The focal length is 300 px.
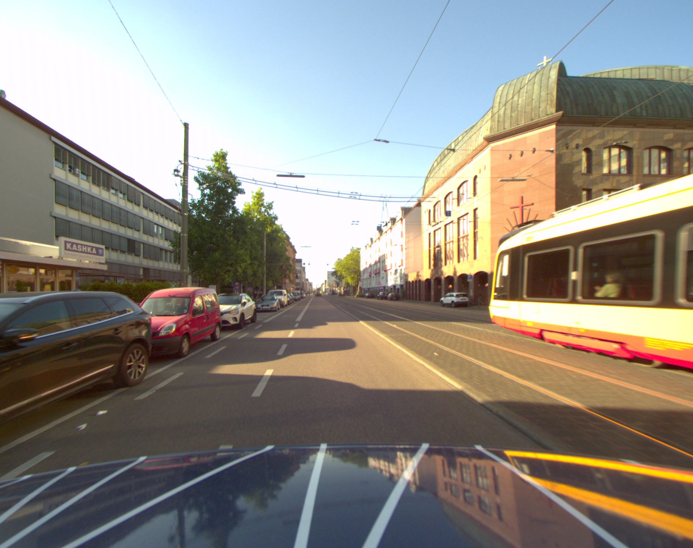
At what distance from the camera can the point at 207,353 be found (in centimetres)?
824

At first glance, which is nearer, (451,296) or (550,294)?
(550,294)

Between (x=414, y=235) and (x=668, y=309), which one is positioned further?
(x=414, y=235)

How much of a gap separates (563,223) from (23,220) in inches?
1338

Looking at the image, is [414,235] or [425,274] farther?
[414,235]

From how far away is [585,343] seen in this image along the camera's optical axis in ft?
22.3

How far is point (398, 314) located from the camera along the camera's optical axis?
776 inches

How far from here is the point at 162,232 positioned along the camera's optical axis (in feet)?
145

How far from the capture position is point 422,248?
49002mm

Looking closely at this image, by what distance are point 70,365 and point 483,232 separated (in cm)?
3346

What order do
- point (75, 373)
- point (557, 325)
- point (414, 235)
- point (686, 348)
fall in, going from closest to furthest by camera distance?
point (75, 373) → point (686, 348) → point (557, 325) → point (414, 235)

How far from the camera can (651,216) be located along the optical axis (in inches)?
222

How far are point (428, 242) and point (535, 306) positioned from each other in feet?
130

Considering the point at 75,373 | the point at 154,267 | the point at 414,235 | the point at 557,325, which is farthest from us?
the point at 414,235

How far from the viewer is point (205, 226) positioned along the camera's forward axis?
25509 millimetres

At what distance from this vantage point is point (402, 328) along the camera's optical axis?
40.8ft

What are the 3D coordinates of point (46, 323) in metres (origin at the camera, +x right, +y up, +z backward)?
(-3.83, -0.62, -3.50)

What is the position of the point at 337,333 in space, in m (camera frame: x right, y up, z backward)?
(-0.39, -2.29, -11.42)

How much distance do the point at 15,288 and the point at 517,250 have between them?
2064 cm

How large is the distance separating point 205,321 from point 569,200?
30897mm

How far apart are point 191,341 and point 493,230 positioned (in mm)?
29316

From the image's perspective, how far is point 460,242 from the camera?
3732 cm

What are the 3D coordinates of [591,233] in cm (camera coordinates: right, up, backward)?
(513, 82, -688)
